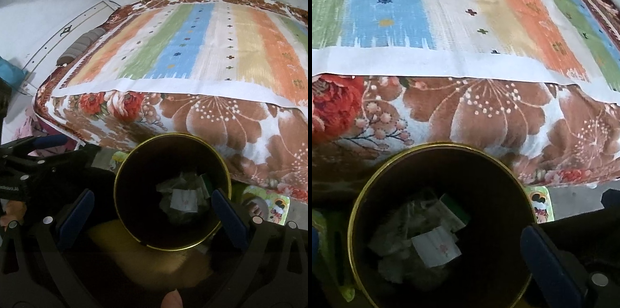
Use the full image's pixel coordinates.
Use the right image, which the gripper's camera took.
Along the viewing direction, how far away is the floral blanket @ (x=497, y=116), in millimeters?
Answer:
~320 mm
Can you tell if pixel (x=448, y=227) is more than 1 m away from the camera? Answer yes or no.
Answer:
no
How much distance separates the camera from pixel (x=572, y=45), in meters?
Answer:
~0.478 m
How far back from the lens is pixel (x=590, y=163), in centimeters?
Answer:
~46.8 cm
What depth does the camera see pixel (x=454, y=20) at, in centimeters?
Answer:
~34.6 cm
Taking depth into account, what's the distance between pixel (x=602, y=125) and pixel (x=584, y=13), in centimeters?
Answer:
~44.4 cm
